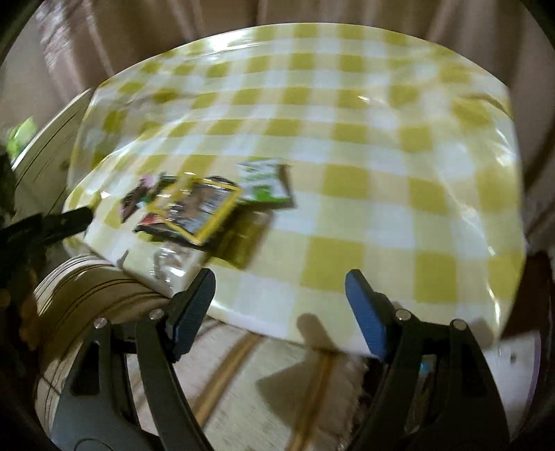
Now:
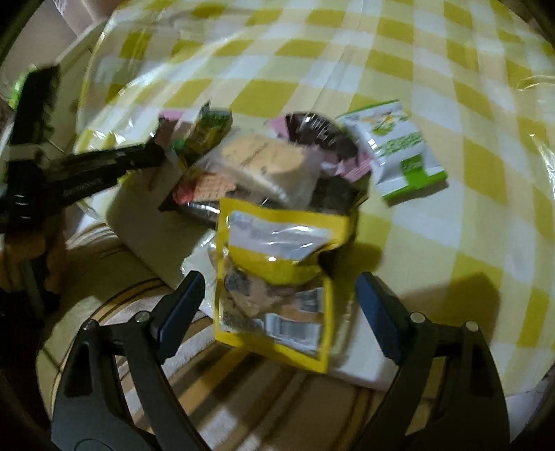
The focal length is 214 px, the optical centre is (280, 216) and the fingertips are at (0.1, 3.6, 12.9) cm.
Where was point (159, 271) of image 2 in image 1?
[136, 274]
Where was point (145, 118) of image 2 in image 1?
[123, 181]
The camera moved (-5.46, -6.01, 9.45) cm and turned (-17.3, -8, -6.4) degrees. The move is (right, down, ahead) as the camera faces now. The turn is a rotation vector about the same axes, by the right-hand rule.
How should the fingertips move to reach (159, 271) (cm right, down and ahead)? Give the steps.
Same point in image 1: (136, 274)
Lens distortion: significant, but it mostly cancels in the depth
With the camera's turn undone = (136, 274) rotated by (17.3, 8, 6.4) degrees = (177, 193)
Shift in y = 193 - 271 = -78 px
Pixels from centre = 193 - 216 = -23 px
Depth = (focal length * move down - pixels from centre * move ahead) / shift = (214 * (-6.01) - (-23) * 9.45) / (-78) = (-1286.14 - (-217.35)) / (-78) = -1068.79 / (-78) = 13.7 cm
Right of the camera ≈ -9.0 cm
Down from the camera ≈ 4.1 cm
From the fingertips = (right, down, depth) - fingertips = (-9.0, 4.1, 13.7) - (0.1, 3.6, 12.9) = (-9.1, 0.5, 0.8) cm
If I closed now, would that point be between the fingertips? no
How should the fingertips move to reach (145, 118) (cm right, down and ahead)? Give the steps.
Same point in image 1: (123, 181)
Lens distortion: too large to triangulate
Estimated depth ≈ 21.6 cm
Right of the camera ≈ -17.4 cm
Down from the camera ≈ -12.7 cm
From the fingertips = (right, down, depth) - fingertips = (-17.4, -12.7, 21.6) - (0.1, 3.6, 12.9) = (-17.5, -16.3, 8.7) cm
If I closed now, would that point be between the fingertips? no
